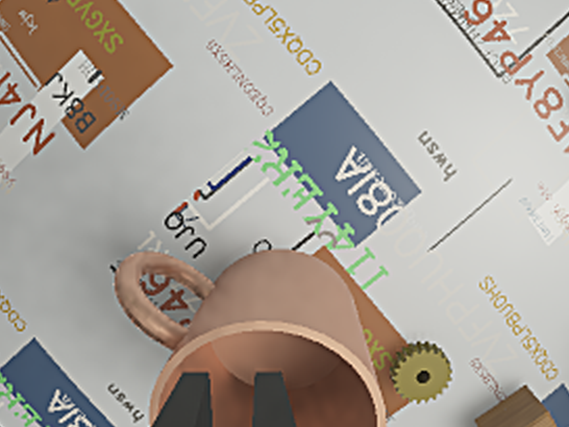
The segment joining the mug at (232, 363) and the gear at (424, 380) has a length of 10.1 centimeters.
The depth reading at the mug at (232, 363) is 27.3 centimeters.
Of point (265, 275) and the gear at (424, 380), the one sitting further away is the gear at (424, 380).
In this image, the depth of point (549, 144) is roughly 25.4 centimeters.
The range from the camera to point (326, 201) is 26.2 centimeters.
